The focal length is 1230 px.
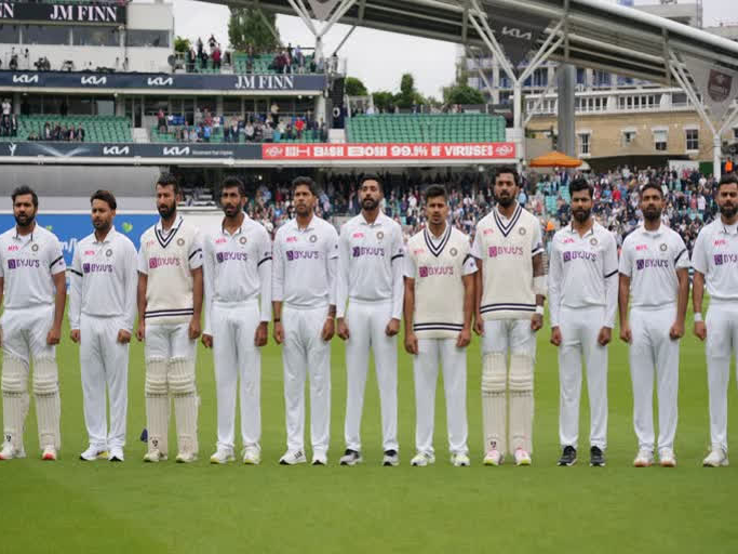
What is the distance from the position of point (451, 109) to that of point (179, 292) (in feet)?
171

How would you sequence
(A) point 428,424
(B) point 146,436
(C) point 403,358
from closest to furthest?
(A) point 428,424, (B) point 146,436, (C) point 403,358

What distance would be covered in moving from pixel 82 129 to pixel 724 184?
49.6 m

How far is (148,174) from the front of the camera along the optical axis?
56.2 m

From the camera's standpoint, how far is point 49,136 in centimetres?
5563

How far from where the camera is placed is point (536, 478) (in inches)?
360

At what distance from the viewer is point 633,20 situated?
5254cm

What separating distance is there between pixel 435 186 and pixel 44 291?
3539 mm

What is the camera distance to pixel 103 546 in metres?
7.21

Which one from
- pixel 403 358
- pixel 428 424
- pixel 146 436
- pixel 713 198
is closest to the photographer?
pixel 428 424

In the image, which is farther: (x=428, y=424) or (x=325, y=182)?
(x=325, y=182)

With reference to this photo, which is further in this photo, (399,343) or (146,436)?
(399,343)

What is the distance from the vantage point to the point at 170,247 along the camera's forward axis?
34.6ft

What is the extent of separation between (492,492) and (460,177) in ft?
165

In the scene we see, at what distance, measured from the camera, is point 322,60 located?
58168mm

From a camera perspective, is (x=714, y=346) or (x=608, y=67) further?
(x=608, y=67)

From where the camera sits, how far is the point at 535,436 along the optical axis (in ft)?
39.8

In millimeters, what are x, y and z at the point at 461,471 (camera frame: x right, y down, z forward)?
(724, 1511, 9575)

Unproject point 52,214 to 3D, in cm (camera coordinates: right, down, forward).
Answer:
(-1051, -206, 4086)

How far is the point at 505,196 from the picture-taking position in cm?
1023

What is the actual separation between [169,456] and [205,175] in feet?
161

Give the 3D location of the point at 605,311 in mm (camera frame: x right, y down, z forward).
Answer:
(1975, 284, 10248)

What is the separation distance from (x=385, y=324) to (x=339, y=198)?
1830 inches
